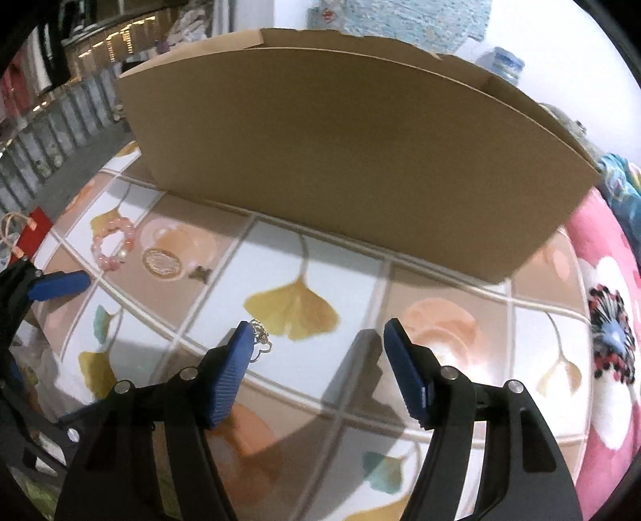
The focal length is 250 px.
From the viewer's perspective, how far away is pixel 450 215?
4.50 inches

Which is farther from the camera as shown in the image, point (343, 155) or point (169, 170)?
point (169, 170)

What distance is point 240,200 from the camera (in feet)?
0.54

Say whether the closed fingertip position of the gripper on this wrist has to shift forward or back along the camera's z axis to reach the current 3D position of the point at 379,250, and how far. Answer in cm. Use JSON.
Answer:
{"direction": "forward", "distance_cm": 2.7}

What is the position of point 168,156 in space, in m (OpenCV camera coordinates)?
(-0.108, -0.079, 0.142)

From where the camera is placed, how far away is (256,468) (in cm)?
8.7

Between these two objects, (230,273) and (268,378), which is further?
(230,273)

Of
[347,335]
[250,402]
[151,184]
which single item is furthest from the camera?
[151,184]

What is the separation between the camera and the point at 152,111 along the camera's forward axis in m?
0.11

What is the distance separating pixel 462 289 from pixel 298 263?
0.11 metres

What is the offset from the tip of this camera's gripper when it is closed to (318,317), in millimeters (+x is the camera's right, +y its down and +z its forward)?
(-1, -8, 3)

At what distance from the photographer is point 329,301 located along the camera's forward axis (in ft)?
0.45

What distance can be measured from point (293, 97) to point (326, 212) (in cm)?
7.4

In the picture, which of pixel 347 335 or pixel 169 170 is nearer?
pixel 347 335

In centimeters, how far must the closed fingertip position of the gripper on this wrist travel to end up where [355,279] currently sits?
3.9

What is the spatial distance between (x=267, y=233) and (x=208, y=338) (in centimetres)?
7.7

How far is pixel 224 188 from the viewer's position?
15.7 centimetres

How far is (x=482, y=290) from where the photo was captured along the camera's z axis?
0.468 feet

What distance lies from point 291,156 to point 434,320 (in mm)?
122

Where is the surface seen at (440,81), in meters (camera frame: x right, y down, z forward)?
(0.044, -0.066, 0.061)

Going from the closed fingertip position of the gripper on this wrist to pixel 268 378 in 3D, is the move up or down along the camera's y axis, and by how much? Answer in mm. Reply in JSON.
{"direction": "down", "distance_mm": 20}

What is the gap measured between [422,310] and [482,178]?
3.24 inches

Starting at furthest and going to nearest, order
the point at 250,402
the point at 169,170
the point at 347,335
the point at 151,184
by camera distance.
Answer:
the point at 151,184
the point at 169,170
the point at 347,335
the point at 250,402

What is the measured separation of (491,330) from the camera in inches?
4.98

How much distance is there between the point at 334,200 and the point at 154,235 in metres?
0.14

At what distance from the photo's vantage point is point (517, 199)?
0.09 metres

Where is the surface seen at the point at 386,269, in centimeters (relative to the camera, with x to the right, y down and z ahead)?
(4.3, 0.3, 14.9)
